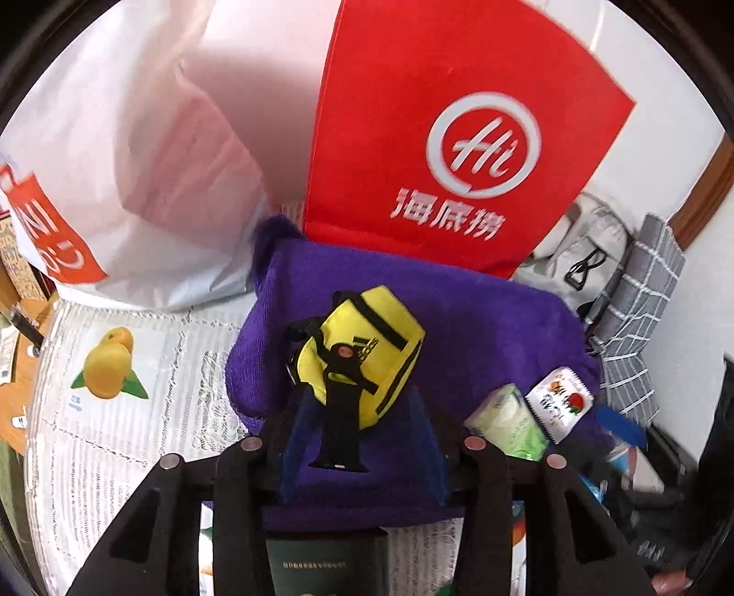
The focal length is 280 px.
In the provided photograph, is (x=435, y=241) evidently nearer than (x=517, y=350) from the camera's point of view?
Yes

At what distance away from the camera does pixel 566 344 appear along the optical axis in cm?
25.6

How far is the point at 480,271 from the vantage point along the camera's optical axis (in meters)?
0.263

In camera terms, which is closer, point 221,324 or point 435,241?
point 221,324

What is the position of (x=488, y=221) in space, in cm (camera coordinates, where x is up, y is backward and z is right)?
(8.1, -20.9, 10.5)

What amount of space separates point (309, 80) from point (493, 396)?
0.326m

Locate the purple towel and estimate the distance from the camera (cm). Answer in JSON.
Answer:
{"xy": [482, 330], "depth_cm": 26.5}

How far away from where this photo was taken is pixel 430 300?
254mm

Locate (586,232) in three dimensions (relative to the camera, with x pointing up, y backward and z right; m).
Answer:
(0.098, -0.233, 0.252)

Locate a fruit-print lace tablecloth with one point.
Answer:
(115, 413)

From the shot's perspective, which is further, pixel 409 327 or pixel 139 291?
pixel 409 327

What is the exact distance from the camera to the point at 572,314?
27.0 cm

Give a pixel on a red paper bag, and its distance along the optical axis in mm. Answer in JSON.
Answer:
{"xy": [459, 138], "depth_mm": 148}

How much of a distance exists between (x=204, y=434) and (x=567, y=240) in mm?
394

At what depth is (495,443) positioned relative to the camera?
187 mm

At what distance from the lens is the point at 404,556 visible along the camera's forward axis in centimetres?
15.2

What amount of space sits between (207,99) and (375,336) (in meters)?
0.200

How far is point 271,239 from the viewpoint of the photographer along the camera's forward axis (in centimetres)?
21.3

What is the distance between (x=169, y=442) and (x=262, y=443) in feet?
0.466

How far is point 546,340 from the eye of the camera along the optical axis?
264 millimetres

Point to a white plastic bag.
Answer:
(138, 161)
